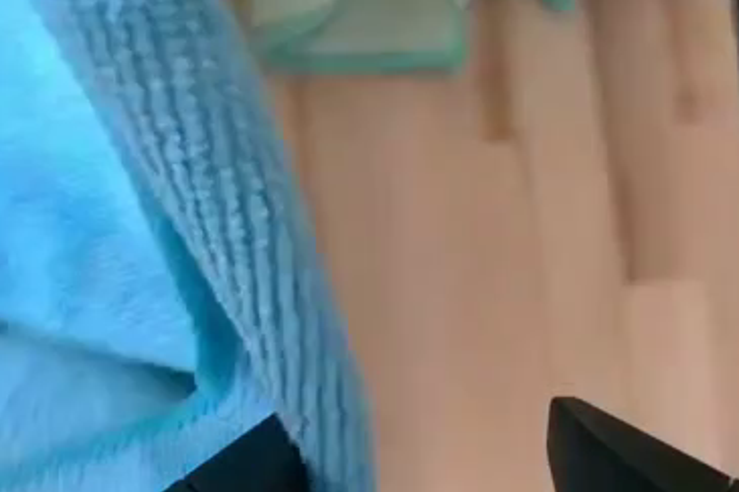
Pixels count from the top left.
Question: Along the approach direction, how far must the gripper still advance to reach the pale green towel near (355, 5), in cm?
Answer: 14.8 cm

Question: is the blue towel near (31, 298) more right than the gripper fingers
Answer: no

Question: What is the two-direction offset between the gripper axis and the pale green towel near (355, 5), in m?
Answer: left: 0.021 m; up: 0.079 m

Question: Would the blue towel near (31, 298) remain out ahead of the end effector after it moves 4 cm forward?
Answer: yes

